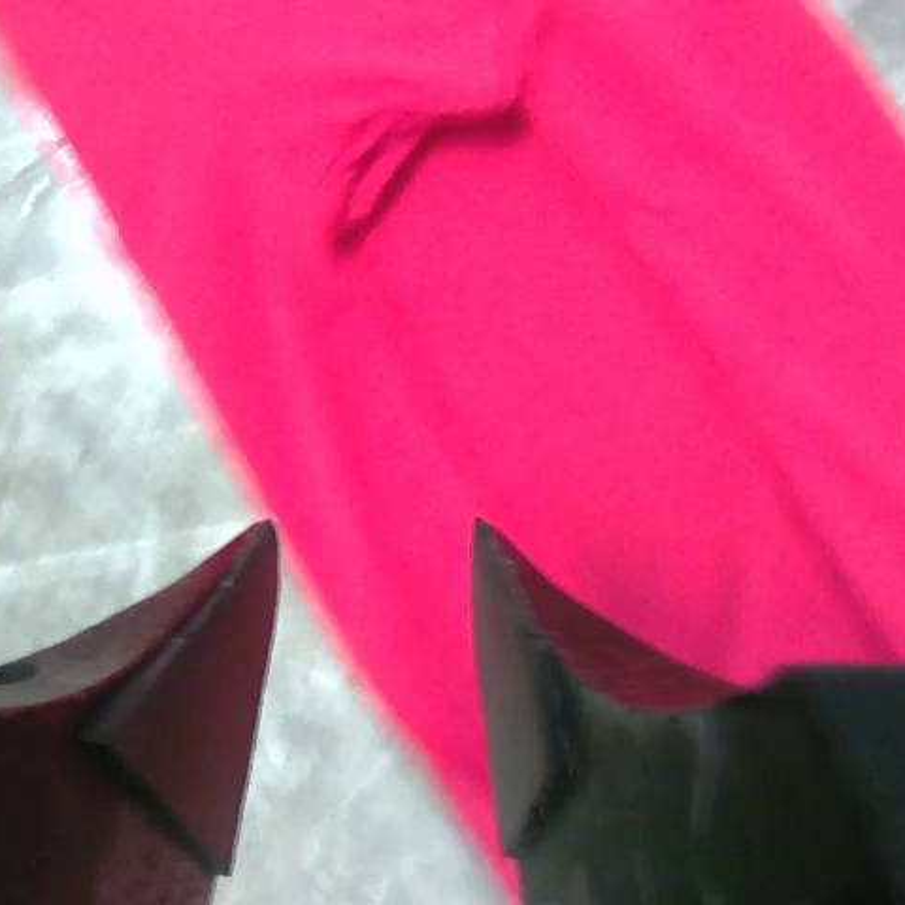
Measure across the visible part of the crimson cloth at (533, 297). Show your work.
Real size ≈ 24.0 cm
Edge pixels: (246, 464), (884, 94)
Size in the image = sqrt((884 - 246)^2 + (464 - 94)^2) = 738 px
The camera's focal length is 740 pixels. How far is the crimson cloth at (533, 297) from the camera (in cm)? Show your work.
Depth = focal length * real size / size in the image = 740 * 24.0 / 738 = 24.1 cm
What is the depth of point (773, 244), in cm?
23.4
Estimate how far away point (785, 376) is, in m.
0.238
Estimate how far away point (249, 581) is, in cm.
12.3
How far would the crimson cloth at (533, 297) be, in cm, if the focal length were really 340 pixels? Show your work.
Depth = focal length * real size / size in the image = 340 * 24.0 / 738 = 11.1 cm
